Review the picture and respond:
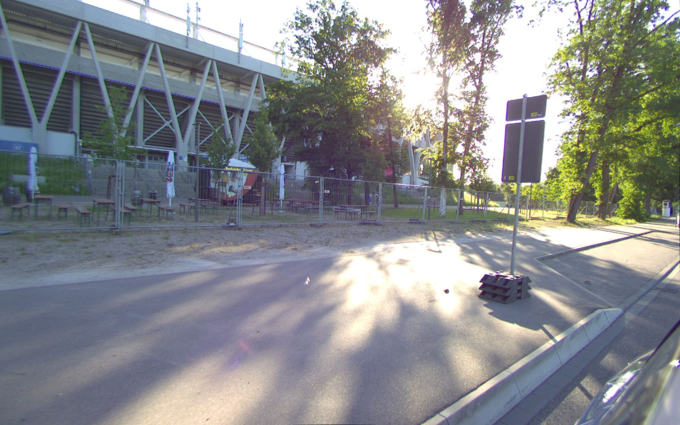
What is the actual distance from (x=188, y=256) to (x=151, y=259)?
0.73 meters

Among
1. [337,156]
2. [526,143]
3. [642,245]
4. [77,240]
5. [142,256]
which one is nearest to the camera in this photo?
[526,143]

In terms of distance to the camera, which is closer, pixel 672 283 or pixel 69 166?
pixel 672 283

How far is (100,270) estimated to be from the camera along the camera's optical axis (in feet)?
18.5

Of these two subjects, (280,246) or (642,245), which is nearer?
(280,246)

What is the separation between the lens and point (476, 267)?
7.59 meters

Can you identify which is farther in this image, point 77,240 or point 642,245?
point 642,245

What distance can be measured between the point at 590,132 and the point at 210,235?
32.0 metres

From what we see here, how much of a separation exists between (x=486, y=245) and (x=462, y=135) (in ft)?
72.3

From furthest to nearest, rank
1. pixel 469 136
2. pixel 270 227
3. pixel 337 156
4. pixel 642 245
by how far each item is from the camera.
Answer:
pixel 469 136, pixel 337 156, pixel 642 245, pixel 270 227

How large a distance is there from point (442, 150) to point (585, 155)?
11.7m

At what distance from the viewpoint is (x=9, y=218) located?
11.9 m

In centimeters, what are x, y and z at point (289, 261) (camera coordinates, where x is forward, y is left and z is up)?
(718, 94, -104)

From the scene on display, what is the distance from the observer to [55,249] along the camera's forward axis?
280 inches

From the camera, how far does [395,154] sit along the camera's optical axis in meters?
38.2

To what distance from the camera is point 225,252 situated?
775 centimetres

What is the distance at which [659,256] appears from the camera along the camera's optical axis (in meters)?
11.5

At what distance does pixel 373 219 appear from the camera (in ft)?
64.7

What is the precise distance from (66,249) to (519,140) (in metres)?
8.74

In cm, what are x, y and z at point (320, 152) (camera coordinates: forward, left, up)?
(2979, 126, 453)

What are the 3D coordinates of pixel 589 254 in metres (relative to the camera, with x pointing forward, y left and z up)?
(11.05, -7.97, -1.39)

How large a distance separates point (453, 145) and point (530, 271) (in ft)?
80.5

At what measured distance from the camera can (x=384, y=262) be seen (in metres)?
7.50
